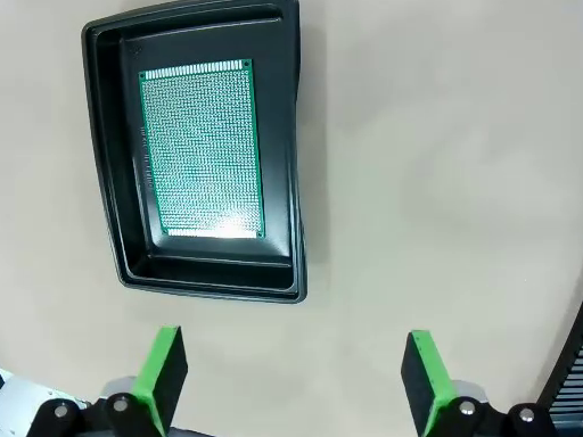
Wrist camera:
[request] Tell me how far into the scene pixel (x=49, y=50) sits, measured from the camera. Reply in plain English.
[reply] Roughly 10.2 inches from the viewpoint.
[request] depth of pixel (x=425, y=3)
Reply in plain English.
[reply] 8.1 inches.
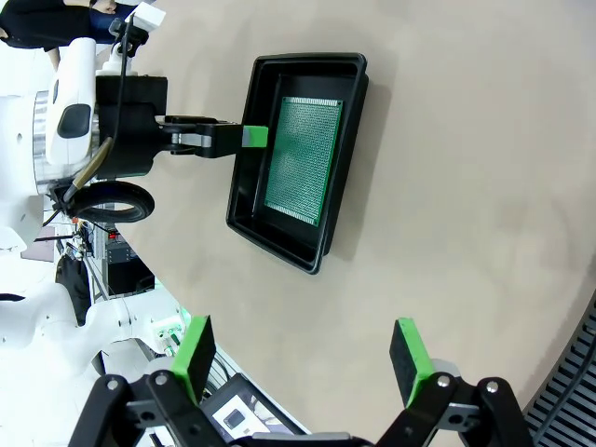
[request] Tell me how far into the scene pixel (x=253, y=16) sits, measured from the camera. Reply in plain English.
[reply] Roughly 14.4 inches from the viewpoint.
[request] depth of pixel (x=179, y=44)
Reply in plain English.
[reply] 20.2 inches.
